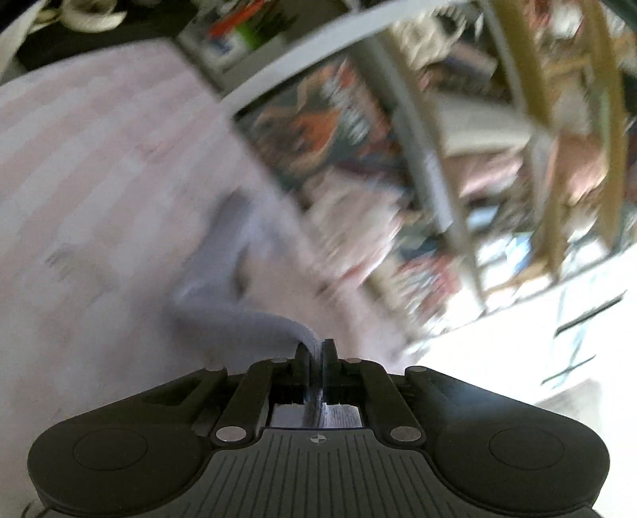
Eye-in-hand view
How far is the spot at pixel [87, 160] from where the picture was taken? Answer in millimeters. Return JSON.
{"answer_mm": 189}
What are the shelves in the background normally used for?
They are normally used for storing things and keeping them off the floor.
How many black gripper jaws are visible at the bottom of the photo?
Two
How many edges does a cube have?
Twelve edges
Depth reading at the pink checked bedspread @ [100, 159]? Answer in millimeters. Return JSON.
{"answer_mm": 203}
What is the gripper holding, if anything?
It is holding a strip of greyish-lavender fabric between its jaws.
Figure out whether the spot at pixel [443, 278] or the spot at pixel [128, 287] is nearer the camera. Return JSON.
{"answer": "spot at pixel [128, 287]"}
